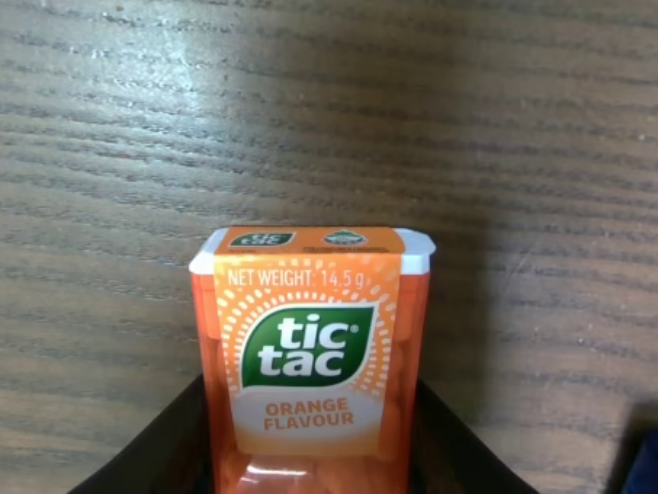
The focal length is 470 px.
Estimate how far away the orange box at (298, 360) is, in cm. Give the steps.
Real size: about 3.3 cm
Endpoints: (202, 360), (417, 360)
Size in pixels = 417 - 202 = 215 px
Distance from the camera = focal length * real size / size in pixels = 470 * 3.3 / 215 = 7.2 cm
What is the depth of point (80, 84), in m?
0.08
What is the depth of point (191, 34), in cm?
7.9
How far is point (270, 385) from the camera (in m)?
0.07
